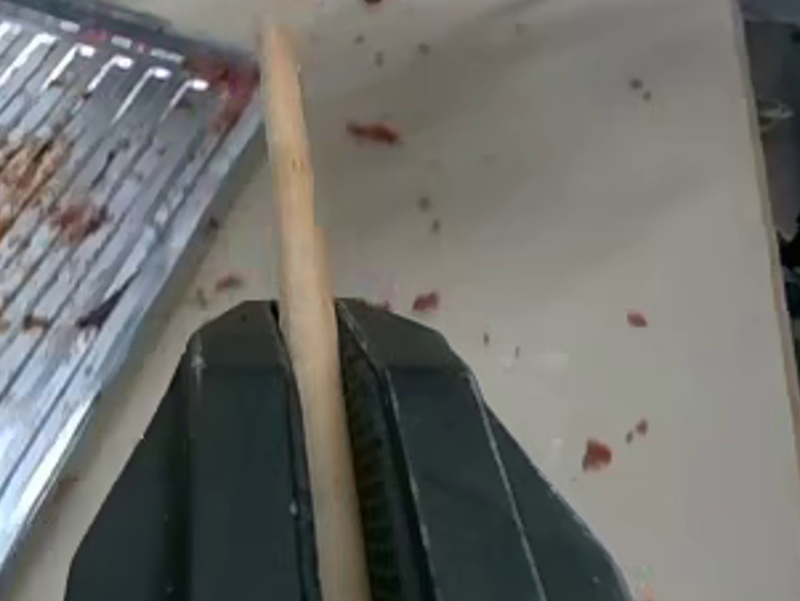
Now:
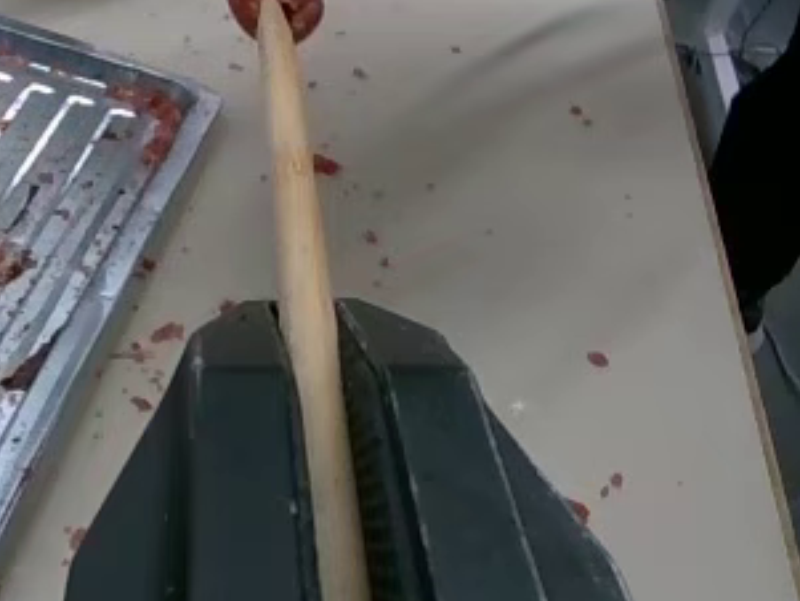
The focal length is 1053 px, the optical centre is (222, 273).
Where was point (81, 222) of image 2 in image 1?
[154, 183]
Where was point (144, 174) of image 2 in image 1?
[214, 140]
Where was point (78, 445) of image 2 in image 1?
[143, 378]
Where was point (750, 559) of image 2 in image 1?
[765, 503]
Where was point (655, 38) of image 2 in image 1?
[721, 15]
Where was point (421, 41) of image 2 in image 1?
[485, 18]
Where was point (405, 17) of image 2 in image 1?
out of view
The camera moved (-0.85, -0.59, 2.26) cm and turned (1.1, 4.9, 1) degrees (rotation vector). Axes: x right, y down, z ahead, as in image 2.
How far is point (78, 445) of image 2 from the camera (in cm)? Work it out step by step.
Same point in image 1: (143, 378)
Lens distortion: small
With the camera's turn undone = (143, 378) rotated by (-1.1, -4.9, -1) degrees = (53, 402)
Shift in y = 402 - 445 = -43 px
Pixels from centre = 402 - 273 = 129 px
Depth = (focal length * move down - pixels from centre * move ahead) / shift = (1053 * (-0.59) - 129 * 2.26) / (-43) = (-621.27 - 291.54) / (-43) = -912.81 / (-43) = 21.2 cm
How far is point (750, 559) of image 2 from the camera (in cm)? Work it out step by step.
Same point in image 1: (765, 503)
Lens distortion: too large to triangulate
Depth by eye ~ 21.1 cm
